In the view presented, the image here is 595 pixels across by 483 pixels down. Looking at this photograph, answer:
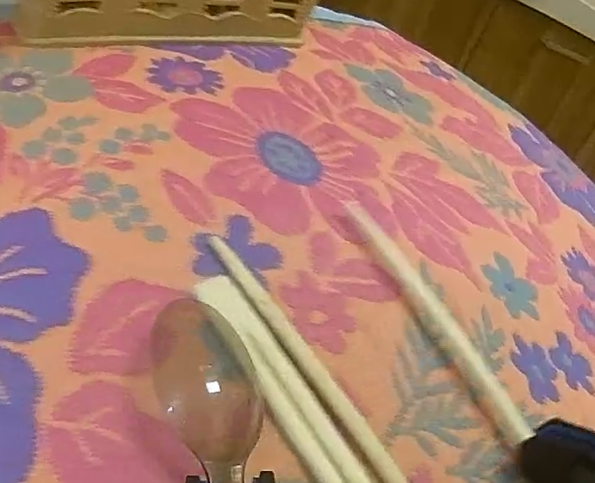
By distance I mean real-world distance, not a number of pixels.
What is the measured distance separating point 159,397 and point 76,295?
43 millimetres

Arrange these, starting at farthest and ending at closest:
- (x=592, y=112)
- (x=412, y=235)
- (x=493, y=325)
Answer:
1. (x=592, y=112)
2. (x=412, y=235)
3. (x=493, y=325)

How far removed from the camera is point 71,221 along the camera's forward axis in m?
0.171

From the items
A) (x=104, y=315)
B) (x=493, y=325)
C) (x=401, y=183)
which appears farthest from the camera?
(x=401, y=183)

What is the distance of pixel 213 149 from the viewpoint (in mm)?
227

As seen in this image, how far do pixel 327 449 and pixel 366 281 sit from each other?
0.247ft

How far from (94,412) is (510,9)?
0.722 meters

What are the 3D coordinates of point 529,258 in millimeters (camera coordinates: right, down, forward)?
(122, 4, 261)

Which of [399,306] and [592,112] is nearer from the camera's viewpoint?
[399,306]

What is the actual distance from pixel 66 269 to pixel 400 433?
0.118 metres

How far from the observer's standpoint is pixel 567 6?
0.648 meters

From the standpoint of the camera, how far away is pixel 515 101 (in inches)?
31.57

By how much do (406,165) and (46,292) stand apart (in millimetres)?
193

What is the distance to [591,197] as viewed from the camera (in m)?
0.367

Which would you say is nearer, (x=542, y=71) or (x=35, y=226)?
(x=35, y=226)

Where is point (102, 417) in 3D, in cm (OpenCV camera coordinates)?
(-5.1, 4.6, 12.7)

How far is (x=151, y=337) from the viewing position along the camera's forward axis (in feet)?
0.487

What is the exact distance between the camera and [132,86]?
0.246m

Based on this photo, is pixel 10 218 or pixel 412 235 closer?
pixel 10 218

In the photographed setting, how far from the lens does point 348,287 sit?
0.194 metres

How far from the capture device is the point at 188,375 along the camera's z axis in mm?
139

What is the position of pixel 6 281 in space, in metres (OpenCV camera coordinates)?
(-0.089, 0.009, 0.146)

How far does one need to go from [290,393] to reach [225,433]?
0.99 inches
